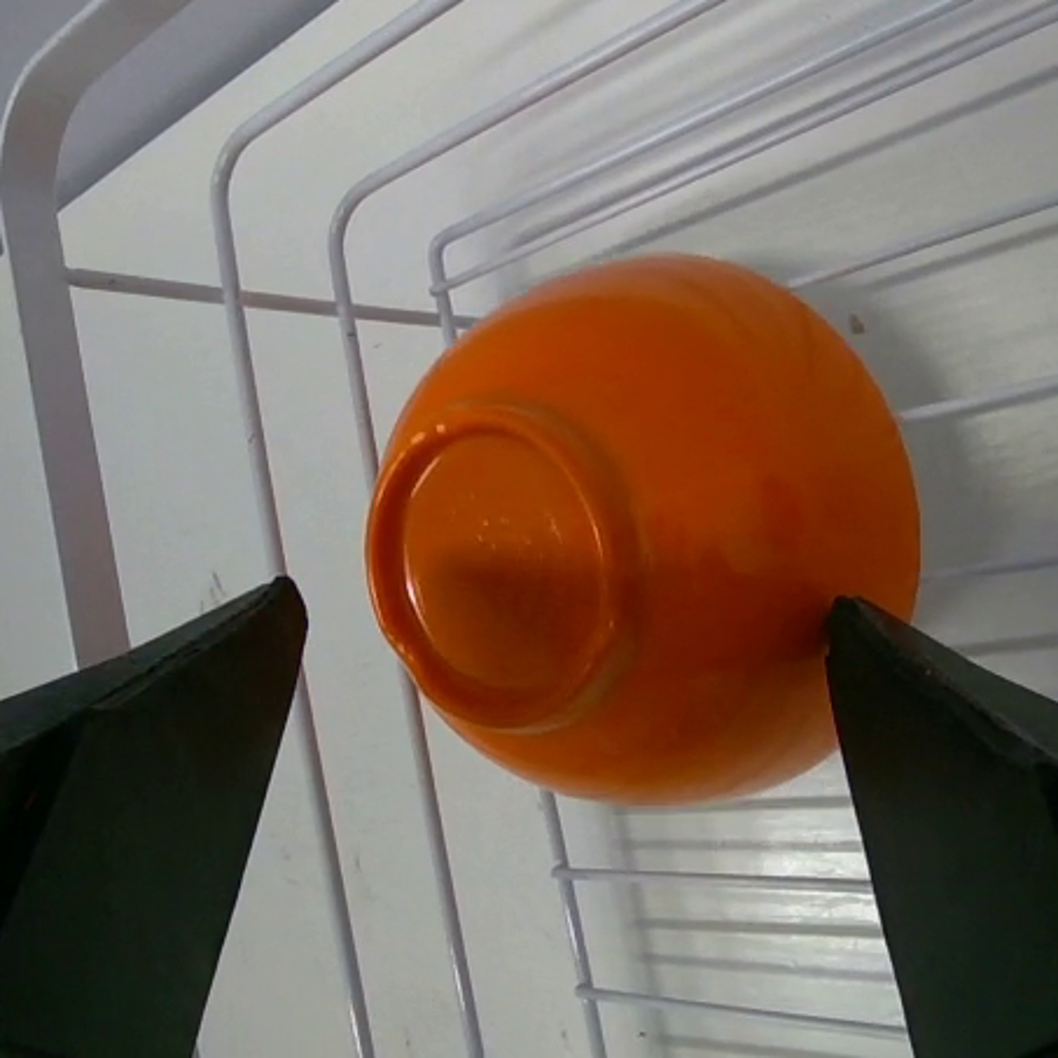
**Find the true width of the orange bowl.**
About 0.078 meters.

